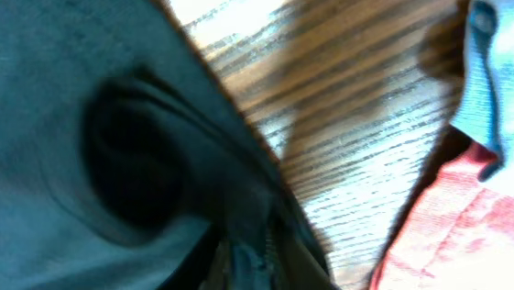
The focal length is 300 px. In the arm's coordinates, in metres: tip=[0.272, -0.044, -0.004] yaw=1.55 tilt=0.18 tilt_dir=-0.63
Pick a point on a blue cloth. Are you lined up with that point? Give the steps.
Blue cloth: pixel (500, 114)
Going straight down, the gripper lands at: (247, 232)
Offset right in the picture ≈ 0.047 m
Offset up in the picture ≈ 0.053 m
Picture right, in the arm's axes = (cos(yaw), sin(yaw)) = (cos(1.55), sin(1.55)) = (0.021, 1.000)
Picture up, in the arm's axes = (-sin(yaw), cos(yaw)) = (-1.000, 0.021)
Move = offset right × picture right + offset up × picture up = 0.047 × (0.021, 1.000) + 0.053 × (-1.000, 0.021) = (-0.052, 0.048) m
New position = tip + move = (0.272, -0.044) + (-0.052, 0.048) = (0.220, 0.004) m
Length of the move = √((-0.052)² + 0.048²) = 0.071 m
Lined up (within 0.02 m)? 0.071 ≥ 0.02, so no
